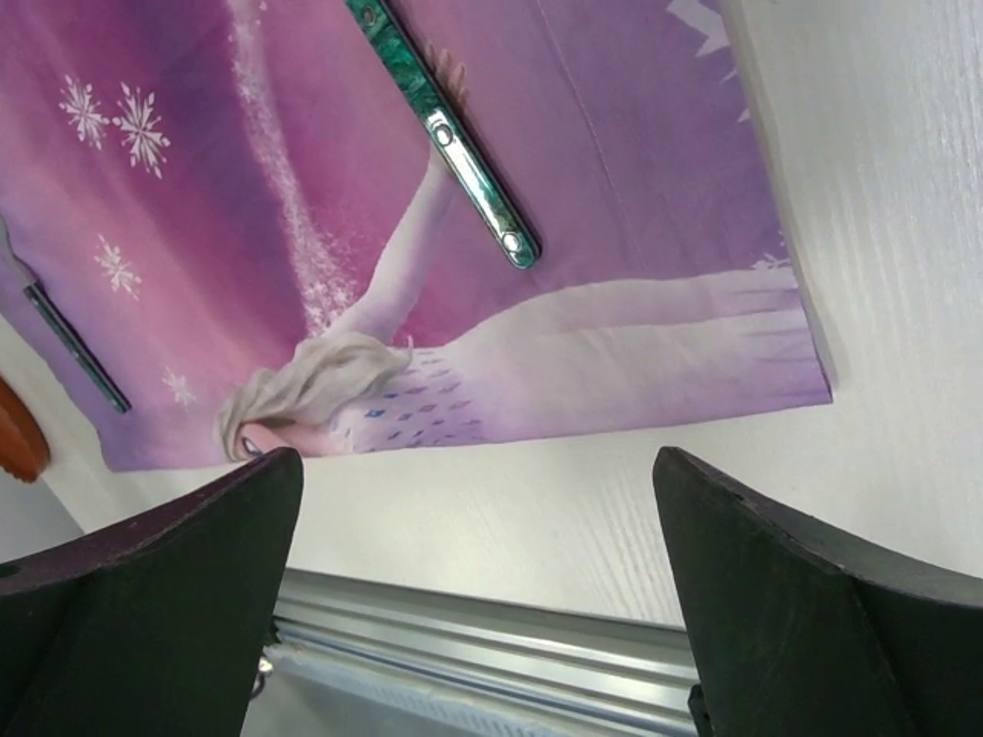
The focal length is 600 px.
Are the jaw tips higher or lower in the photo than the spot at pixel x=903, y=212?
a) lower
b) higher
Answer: a) lower
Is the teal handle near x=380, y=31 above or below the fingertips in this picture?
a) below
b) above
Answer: b) above
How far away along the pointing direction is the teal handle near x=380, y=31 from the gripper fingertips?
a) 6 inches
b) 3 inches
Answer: a) 6 inches
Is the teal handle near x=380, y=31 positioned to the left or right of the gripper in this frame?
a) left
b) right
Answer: a) left
